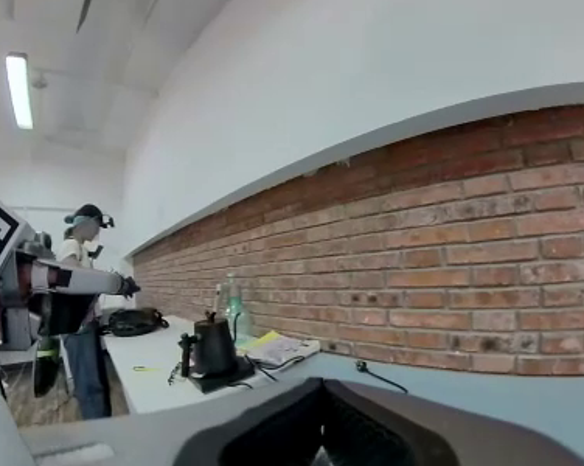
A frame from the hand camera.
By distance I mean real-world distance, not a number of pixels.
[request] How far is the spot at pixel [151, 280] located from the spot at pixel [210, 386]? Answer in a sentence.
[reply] The distance of the spot at pixel [151, 280] from the spot at pixel [210, 386] is about 87.3 inches.
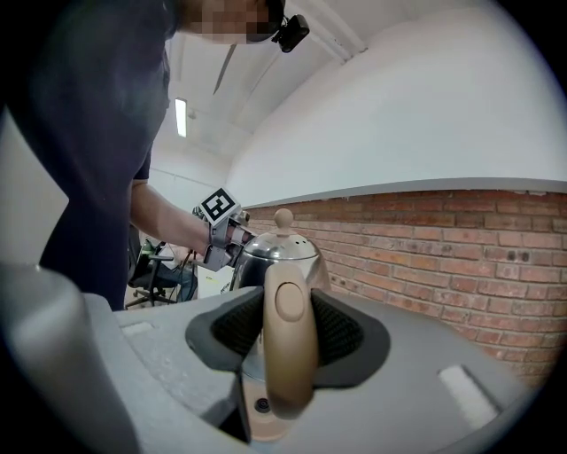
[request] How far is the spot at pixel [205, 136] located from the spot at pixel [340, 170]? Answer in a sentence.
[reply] The distance of the spot at pixel [205, 136] from the spot at pixel [340, 170] is about 134.4 inches.
